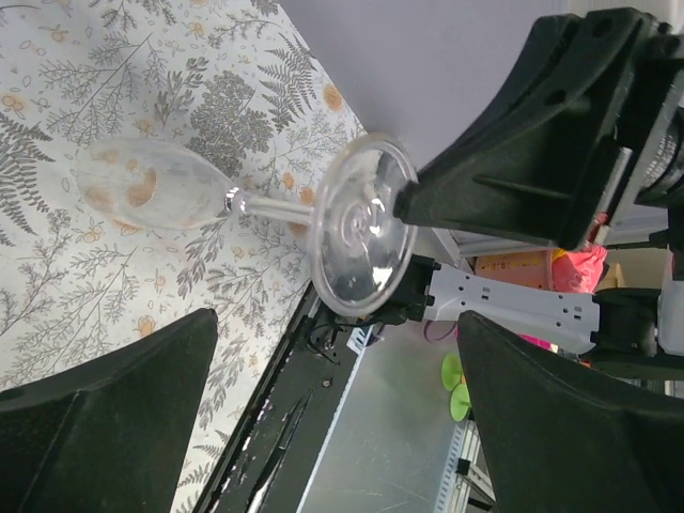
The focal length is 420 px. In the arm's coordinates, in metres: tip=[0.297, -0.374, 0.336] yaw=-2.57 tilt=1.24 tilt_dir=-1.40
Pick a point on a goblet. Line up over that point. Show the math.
Goblet: at (350, 229)
Where the gripper would land: (334, 314)
Gap right in the picture ≈ 0.003 m
Gap up in the picture ≈ 0.030 m
Picture right, in the arm's axes = (cos(yaw), sin(yaw)) = (cos(-2.57), sin(-2.57)) = (-0.841, -0.541)
Picture up, in the arm's axes = (-sin(yaw), cos(yaw)) = (0.541, -0.841)
Move = gap right * picture right + gap up * picture up = 0.003 * (-0.841, -0.541) + 0.030 * (0.541, -0.841) = (0.014, -0.027) m
Goal = tip + move = (0.297, -0.374) + (0.014, -0.027) = (0.311, -0.401) m
Distance to move = sqrt(0.014^2 + (-0.027)^2) = 0.030 m
Lined up already (within 0.02 m)? 0.030 >= 0.02, so no
